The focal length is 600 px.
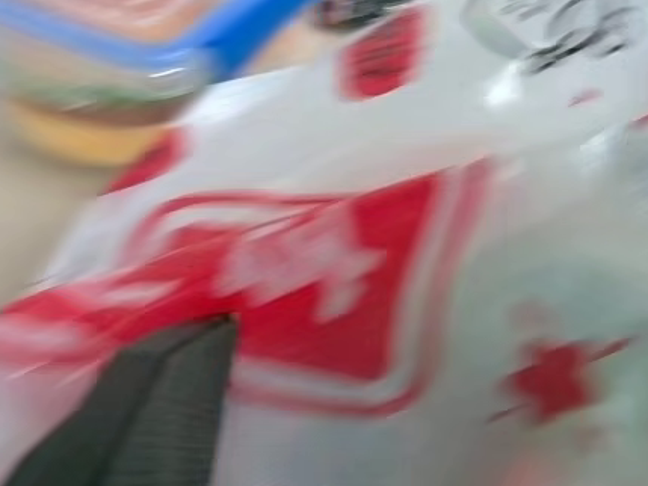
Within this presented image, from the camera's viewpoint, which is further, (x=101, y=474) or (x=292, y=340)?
(x=292, y=340)

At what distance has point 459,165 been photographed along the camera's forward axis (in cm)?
12.6

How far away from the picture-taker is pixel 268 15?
249mm

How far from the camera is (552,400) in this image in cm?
10.0

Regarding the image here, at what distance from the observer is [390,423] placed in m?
0.104

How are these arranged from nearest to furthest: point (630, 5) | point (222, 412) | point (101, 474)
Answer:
1. point (101, 474)
2. point (222, 412)
3. point (630, 5)

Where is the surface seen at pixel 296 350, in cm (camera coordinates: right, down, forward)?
(-0.5, 2.0, 10.8)

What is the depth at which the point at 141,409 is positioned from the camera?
6.8cm

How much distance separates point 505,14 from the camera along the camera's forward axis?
0.451ft

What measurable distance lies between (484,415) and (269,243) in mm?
50

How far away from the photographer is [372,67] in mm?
133

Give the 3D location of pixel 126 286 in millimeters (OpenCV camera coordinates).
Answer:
(-37, 8, 117)

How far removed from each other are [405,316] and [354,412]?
0.064 ft

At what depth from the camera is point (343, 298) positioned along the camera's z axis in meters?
0.112

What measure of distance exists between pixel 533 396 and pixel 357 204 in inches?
1.89

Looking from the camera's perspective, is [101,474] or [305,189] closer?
[101,474]

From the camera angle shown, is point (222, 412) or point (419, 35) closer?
point (222, 412)

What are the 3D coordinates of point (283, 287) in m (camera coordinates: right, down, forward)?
(-0.007, 0.008, 0.110)

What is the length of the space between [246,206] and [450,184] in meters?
0.041

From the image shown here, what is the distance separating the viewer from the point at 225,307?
109 mm

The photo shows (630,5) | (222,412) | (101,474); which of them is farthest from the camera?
(630,5)
